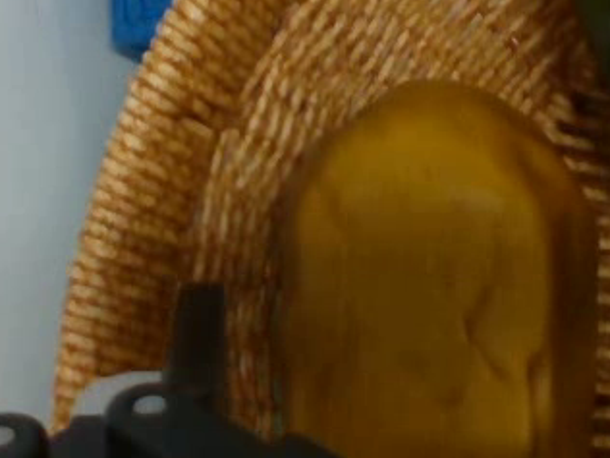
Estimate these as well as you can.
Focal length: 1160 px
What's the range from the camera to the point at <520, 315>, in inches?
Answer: I'd say 7.3 in.
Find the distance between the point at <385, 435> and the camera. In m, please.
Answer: About 0.186 m.
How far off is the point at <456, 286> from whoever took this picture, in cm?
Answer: It's roughly 18.6 cm from the lens.
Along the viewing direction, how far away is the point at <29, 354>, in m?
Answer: Around 0.354 m.
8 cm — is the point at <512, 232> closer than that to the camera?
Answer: No
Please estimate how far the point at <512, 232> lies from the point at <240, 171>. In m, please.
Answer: The distance is about 0.054 m.
